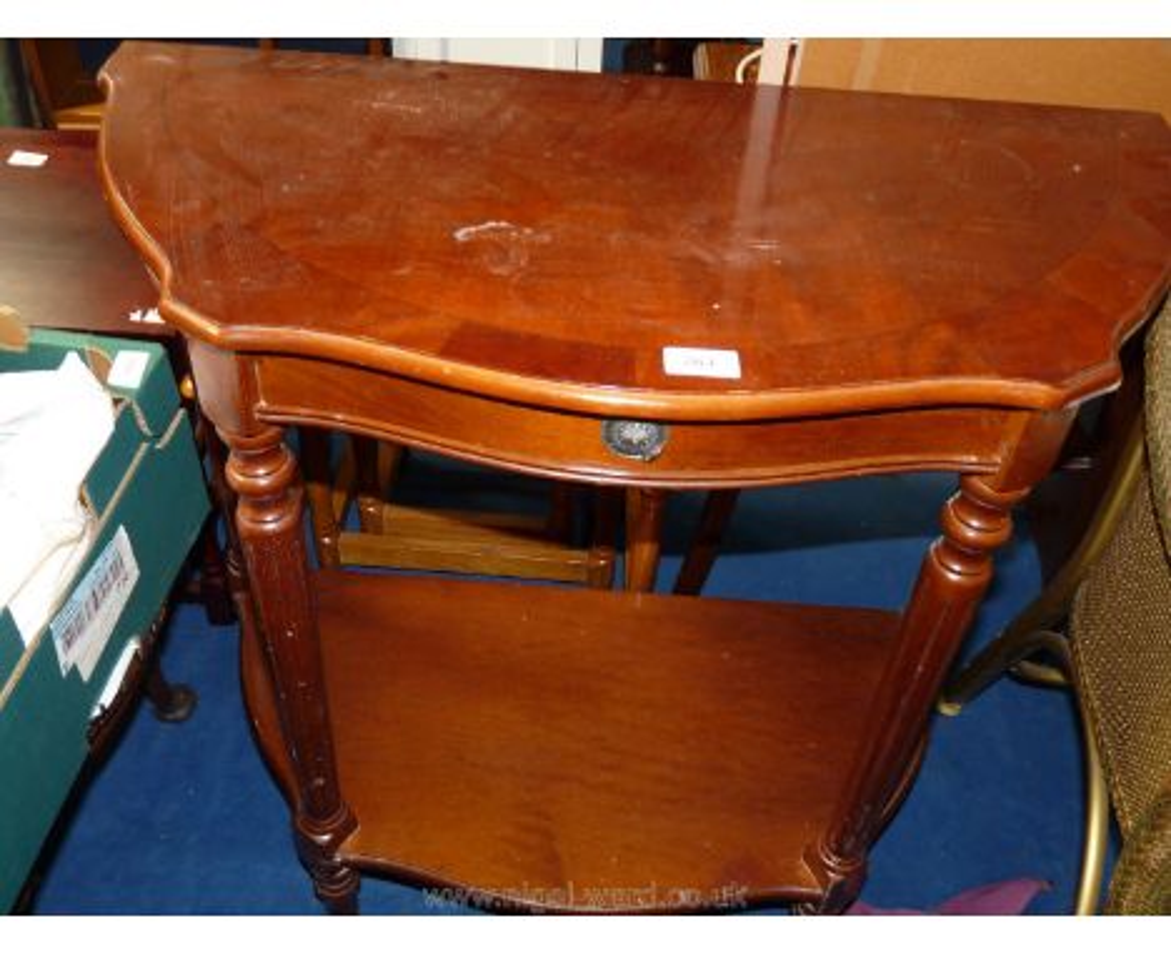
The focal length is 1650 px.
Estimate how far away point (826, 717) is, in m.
1.71
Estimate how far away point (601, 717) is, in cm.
169.2
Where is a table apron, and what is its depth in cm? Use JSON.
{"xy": [599, 461], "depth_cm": 118.8}
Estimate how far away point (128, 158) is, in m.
1.28
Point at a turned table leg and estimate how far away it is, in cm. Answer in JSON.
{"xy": [929, 649], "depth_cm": 130.5}
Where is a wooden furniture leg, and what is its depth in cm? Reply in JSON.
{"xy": [291, 646], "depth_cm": 135.2}
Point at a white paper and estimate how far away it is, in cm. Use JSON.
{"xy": [701, 361], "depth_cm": 114.0}
